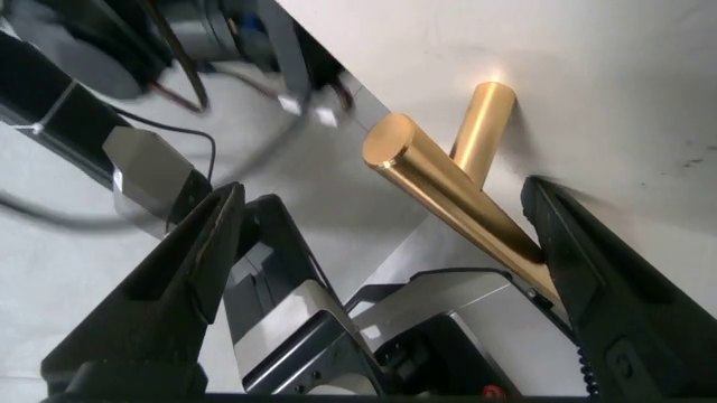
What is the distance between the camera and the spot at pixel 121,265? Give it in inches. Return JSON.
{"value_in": 34.1}

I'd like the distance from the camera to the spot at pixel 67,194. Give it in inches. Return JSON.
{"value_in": 28.9}

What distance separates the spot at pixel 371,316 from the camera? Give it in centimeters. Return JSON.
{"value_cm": 76.6}

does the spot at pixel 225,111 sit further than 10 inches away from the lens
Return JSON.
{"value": true}

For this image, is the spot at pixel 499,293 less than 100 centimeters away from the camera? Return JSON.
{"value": true}

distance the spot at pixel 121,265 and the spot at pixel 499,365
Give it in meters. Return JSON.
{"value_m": 0.871}

